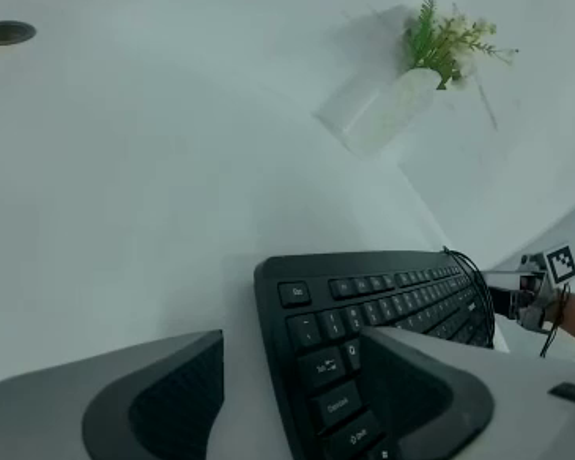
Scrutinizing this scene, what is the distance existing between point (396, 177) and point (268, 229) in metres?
0.475

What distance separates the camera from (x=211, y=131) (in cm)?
21.6

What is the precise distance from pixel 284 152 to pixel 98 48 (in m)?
0.240

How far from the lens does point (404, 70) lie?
367mm

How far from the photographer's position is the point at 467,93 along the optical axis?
0.454 m

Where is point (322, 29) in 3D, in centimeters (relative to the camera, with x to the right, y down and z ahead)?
(5.1, -30.0, 28.4)

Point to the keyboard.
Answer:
[336, 364]

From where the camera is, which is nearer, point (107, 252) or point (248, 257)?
point (107, 252)

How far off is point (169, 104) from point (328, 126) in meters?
0.314

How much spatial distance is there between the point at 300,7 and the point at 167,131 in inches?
10.49

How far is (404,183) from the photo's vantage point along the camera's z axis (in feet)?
1.891

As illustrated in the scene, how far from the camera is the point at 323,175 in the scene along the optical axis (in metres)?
0.311

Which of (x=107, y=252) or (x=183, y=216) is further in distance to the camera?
(x=183, y=216)

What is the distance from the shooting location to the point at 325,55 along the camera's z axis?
1.058 ft

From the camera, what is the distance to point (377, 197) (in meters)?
0.397

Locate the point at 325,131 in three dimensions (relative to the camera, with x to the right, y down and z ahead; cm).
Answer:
(6.9, -18.0, 40.8)

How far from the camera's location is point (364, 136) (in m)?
0.390

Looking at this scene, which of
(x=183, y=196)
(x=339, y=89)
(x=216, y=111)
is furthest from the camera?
(x=339, y=89)
